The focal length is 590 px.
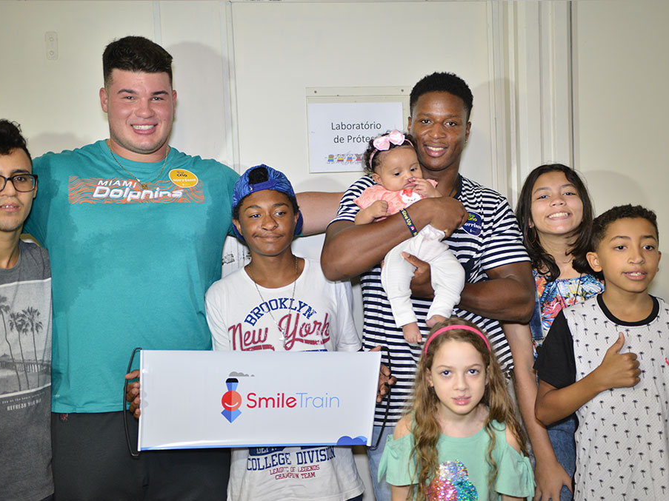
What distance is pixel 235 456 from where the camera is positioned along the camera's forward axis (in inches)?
96.6

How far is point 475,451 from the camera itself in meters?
2.13

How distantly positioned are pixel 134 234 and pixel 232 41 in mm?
1389

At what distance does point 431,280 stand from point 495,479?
0.76m

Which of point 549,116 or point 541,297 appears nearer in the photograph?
point 541,297

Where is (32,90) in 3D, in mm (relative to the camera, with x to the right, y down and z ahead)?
(-1640, -869, 3247)

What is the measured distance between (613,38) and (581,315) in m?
2.02

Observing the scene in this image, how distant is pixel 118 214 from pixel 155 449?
3.23 ft

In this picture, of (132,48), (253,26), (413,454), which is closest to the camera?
(413,454)

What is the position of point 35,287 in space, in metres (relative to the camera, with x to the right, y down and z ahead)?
(-1.25, 0.15, 2.50)

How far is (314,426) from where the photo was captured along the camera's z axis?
2316 millimetres

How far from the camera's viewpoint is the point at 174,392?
226 cm

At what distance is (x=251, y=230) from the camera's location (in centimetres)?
253

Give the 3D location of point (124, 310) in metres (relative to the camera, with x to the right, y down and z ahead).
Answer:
(-0.88, 0.25, 2.49)

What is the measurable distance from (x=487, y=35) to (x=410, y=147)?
1446mm

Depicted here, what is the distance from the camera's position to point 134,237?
100.0 inches

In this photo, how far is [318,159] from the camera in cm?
344

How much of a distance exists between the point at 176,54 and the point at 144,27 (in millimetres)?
222

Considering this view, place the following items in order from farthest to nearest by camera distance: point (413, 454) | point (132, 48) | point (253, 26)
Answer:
point (253, 26)
point (132, 48)
point (413, 454)

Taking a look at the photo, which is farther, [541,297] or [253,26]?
[253,26]

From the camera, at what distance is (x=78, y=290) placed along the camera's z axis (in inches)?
97.7

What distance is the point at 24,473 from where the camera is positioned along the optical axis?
2.34m
